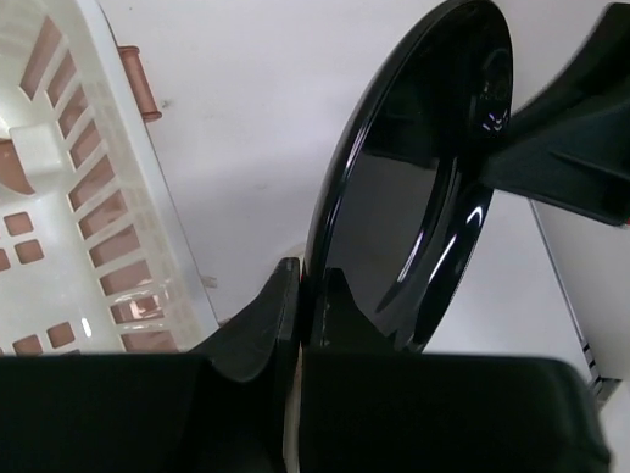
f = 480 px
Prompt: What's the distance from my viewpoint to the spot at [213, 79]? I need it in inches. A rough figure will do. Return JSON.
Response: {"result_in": 19}

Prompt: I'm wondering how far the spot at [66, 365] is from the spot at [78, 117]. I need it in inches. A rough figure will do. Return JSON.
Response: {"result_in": 12}

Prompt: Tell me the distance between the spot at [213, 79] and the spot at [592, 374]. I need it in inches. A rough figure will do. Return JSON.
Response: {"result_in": 30}

